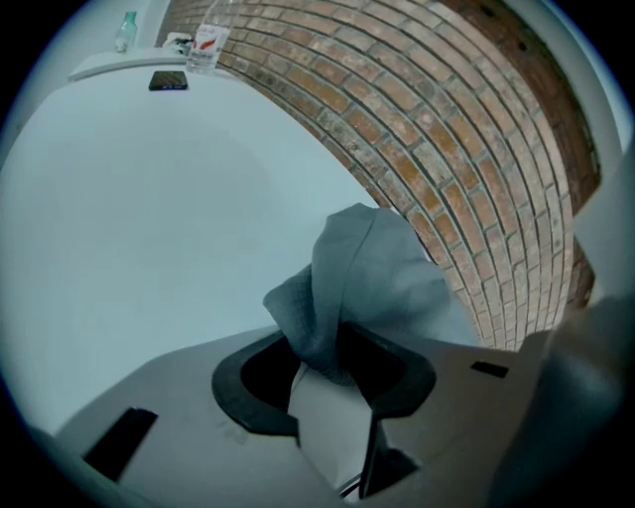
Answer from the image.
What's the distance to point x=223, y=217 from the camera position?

around 10.8 centimetres

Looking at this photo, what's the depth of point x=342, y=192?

around 24.9 centimetres

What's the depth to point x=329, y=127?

around 34.5 centimetres

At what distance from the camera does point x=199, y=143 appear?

around 12.1 centimetres

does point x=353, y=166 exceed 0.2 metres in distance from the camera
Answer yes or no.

yes

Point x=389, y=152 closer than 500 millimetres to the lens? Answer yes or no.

yes

